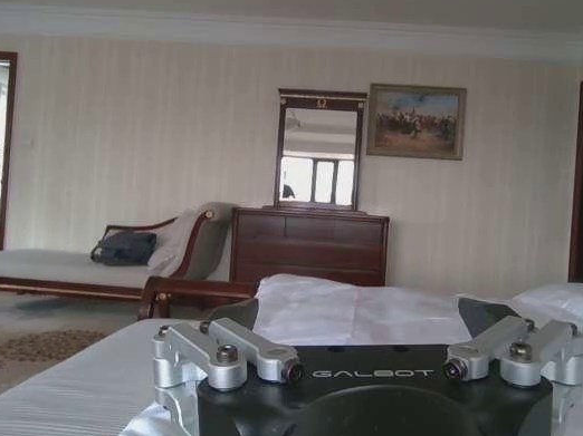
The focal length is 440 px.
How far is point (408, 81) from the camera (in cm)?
371.0
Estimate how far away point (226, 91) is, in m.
3.74
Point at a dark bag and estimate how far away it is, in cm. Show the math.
Pixel: (126, 248)
Edge pixels: (94, 248), (154, 248)
Size in pixels = 154 - 94 = 60 px
True size: about 46.7 cm
Depth = focal length * true size / size in pixels = 440 * 46.7 / 60 = 342.5 cm
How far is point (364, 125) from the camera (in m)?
3.71
